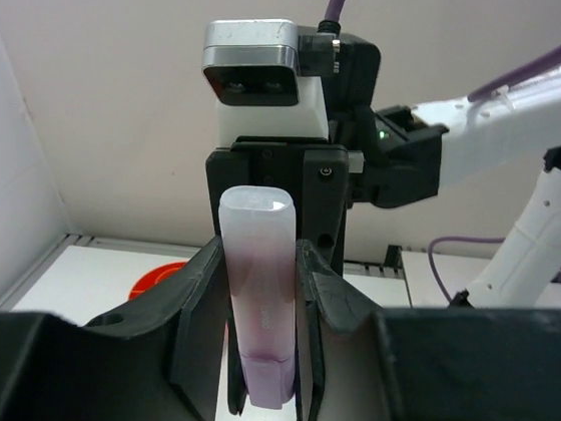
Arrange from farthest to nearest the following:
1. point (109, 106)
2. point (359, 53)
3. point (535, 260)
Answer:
point (109, 106)
point (535, 260)
point (359, 53)

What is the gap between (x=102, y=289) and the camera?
0.710m

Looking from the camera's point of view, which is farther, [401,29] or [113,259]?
[113,259]

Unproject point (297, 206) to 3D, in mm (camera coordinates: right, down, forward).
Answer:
(8, -2, 199)

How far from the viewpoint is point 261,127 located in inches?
7.82

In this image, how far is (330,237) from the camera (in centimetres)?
19.4

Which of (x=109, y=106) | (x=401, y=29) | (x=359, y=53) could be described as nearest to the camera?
(x=359, y=53)

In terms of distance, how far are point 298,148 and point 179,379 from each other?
0.447 feet

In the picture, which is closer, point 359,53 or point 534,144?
point 359,53

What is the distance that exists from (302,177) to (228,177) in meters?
0.037

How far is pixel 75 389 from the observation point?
44 millimetres

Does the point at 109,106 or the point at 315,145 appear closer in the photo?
the point at 315,145

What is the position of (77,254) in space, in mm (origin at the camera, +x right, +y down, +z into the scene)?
(-412, 88, 788)

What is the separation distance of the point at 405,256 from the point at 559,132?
0.523m

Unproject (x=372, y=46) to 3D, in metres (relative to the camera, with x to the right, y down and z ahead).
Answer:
(0.059, -0.106, 0.251)

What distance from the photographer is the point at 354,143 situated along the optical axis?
27.6 centimetres

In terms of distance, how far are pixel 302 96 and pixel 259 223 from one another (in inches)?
3.77

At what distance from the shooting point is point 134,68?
0.676 meters

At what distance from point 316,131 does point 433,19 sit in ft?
1.685

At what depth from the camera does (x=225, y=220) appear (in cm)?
12.1

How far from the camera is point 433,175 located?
0.291 m

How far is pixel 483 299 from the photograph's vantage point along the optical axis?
479 mm
